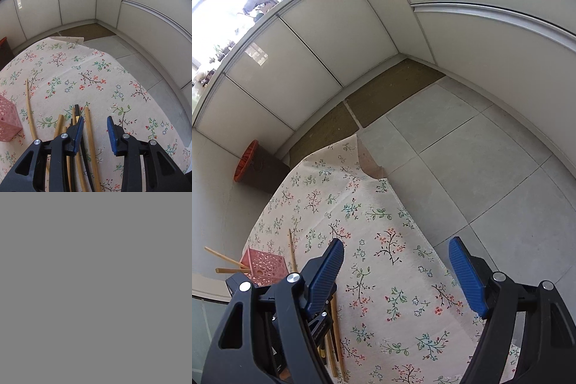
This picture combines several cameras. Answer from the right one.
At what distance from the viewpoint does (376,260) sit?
0.260 meters

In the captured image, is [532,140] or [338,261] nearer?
[338,261]

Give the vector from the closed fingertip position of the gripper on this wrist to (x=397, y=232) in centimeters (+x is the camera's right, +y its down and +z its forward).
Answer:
(1.0, 2.2, 14.2)

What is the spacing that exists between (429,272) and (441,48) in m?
0.732

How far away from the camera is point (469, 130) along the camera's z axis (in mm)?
555

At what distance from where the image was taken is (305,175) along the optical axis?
1.362ft

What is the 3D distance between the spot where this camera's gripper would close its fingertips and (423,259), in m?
0.138

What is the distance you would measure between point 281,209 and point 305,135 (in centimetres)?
80.8

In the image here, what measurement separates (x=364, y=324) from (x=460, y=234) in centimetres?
34.2

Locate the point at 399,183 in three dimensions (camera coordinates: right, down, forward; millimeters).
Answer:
(52, -29, 610)

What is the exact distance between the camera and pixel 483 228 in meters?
0.429

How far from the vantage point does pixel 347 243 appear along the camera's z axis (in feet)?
0.975

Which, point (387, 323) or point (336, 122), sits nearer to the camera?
point (387, 323)

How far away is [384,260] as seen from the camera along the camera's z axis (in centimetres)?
25.4

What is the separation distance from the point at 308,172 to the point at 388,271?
0.978 ft

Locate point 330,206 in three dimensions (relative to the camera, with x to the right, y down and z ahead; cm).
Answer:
(-10.9, 2.9, 35.5)

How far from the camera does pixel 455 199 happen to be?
497 millimetres

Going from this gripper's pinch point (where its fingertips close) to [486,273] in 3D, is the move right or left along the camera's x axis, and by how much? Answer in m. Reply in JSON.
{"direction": "right", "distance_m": 0.040}

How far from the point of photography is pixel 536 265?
0.316 meters

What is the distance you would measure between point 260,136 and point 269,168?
261mm

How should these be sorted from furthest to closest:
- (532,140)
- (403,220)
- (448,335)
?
(532,140), (403,220), (448,335)

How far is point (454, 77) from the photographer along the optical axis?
661 millimetres

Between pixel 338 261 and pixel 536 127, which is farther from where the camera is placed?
pixel 536 127

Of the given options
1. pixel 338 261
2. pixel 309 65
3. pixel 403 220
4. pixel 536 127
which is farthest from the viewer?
pixel 309 65

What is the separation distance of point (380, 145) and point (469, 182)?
0.383 m

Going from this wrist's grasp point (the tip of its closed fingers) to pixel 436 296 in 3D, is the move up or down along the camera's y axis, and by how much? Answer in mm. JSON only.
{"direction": "down", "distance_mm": 98}

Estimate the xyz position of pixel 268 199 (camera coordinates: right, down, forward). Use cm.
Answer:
(-76.1, 4.7, 102.2)
